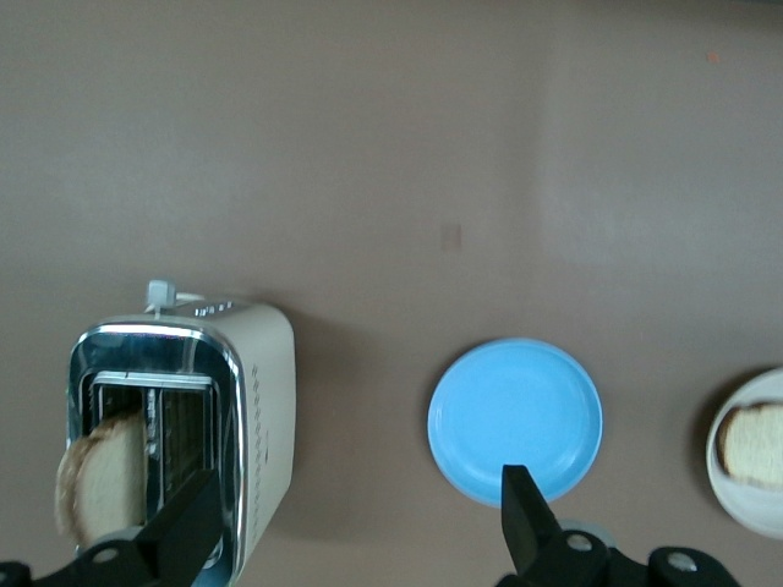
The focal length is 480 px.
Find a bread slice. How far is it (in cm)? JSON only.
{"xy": [102, 473], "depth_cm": 37.4}
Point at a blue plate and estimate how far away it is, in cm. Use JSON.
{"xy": [515, 402], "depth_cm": 55.4}
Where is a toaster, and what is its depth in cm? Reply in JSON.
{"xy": [204, 367], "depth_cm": 38.3}
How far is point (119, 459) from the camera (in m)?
0.388
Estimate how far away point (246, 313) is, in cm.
47.8
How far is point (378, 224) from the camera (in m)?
0.547
